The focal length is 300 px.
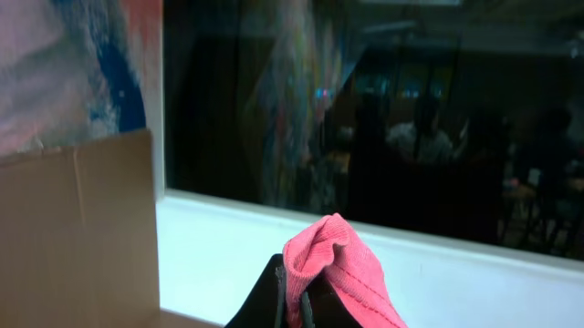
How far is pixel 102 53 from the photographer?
610mm

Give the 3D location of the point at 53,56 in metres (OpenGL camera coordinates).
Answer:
(-0.428, 0.191, -0.520)

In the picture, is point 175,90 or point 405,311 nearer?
point 405,311

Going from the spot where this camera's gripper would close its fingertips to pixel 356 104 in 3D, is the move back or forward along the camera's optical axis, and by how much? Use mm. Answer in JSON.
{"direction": "forward", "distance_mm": 595}

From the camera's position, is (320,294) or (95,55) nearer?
(320,294)

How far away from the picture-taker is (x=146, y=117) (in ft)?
2.482

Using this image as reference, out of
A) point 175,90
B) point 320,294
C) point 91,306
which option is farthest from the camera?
point 175,90

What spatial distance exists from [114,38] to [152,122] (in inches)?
8.61

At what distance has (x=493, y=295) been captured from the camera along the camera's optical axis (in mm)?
670

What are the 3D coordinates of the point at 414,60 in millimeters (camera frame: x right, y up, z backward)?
(262, 226, -642)

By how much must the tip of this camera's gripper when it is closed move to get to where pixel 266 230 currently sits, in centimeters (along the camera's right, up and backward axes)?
(-7.1, -13.8, -67.9)

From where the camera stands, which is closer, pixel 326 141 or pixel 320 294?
pixel 320 294

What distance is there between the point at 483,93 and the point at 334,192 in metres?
0.394

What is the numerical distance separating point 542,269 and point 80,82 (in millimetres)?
1036

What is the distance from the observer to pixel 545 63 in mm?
588

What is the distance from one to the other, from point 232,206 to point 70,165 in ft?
1.242

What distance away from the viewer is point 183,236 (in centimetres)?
84.2

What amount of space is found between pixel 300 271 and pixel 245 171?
0.729m

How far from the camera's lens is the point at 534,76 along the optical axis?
1.958 ft

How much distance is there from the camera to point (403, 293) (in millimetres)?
721

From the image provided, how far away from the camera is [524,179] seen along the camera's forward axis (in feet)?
2.105

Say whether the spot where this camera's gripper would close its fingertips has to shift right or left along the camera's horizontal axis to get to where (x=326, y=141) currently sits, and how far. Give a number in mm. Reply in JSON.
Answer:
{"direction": "right", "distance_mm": 79}

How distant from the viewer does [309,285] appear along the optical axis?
70mm

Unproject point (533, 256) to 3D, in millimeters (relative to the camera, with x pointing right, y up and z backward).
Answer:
(538, -208, -660)

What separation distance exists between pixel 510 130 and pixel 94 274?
96.6cm

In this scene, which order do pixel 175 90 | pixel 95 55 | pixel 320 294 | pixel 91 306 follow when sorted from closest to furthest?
pixel 320 294 → pixel 95 55 → pixel 91 306 → pixel 175 90

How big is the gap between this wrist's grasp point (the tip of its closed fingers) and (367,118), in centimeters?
63.6
